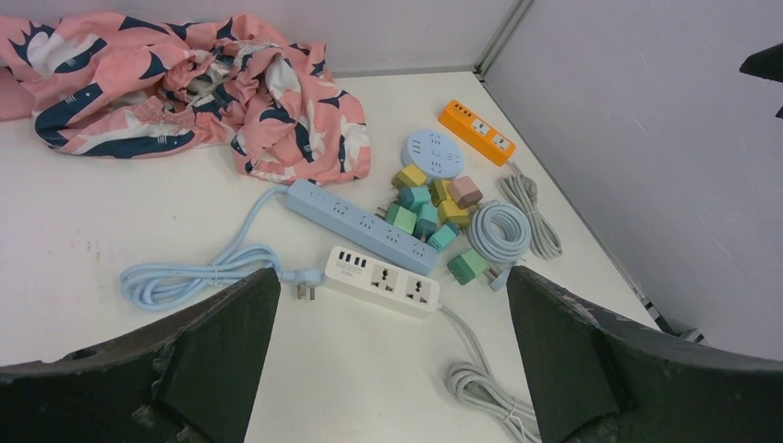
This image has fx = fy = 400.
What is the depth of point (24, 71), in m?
0.45
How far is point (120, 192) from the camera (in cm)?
49.2
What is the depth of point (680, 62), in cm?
66.0
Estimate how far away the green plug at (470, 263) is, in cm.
62.5
